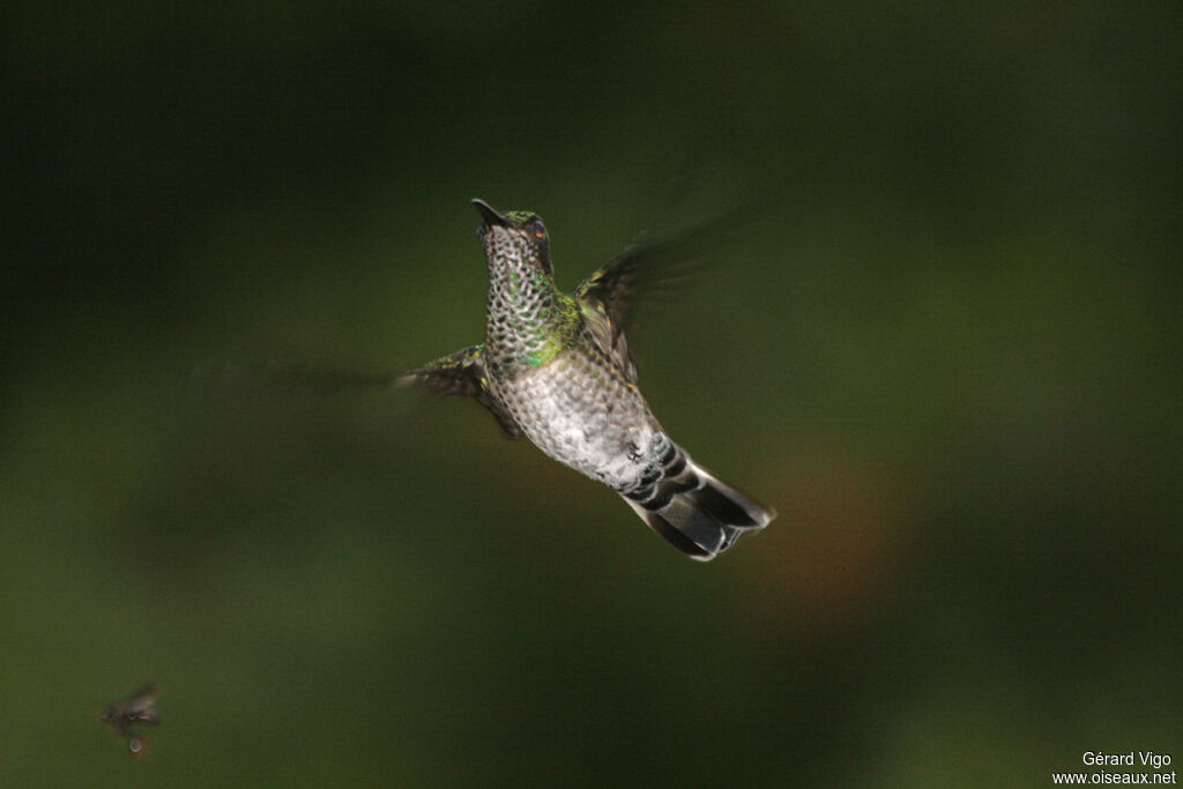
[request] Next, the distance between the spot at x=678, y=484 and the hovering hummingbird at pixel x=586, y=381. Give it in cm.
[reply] Around 4.9 cm.
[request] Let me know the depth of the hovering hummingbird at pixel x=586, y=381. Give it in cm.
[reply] Around 41.9 cm.
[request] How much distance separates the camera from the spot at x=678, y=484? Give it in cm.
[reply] Around 45.3 cm.
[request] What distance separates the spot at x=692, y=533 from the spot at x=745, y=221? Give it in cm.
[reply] Around 8.7 cm.
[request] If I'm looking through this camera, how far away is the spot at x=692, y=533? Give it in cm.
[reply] Around 45.2 cm.
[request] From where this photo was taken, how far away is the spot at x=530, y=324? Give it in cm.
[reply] Around 39.3 cm.
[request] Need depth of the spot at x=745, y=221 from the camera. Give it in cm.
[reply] Around 41.8 cm.
